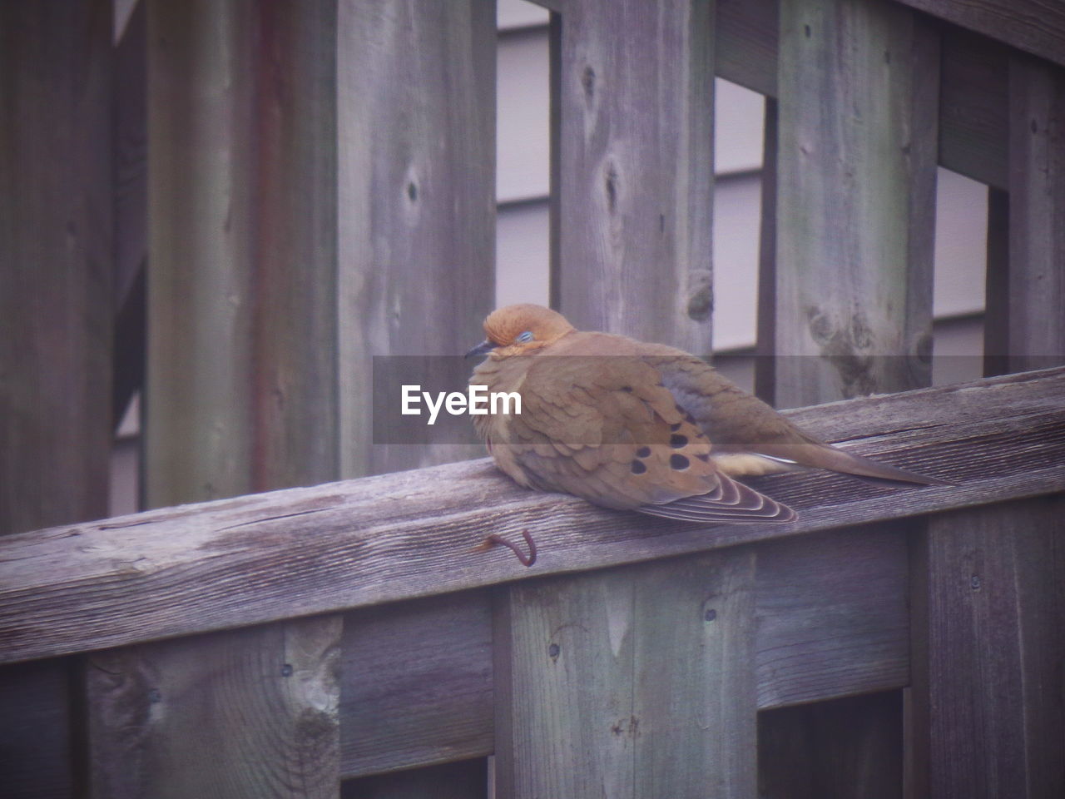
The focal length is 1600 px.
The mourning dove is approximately 91 mm in width.
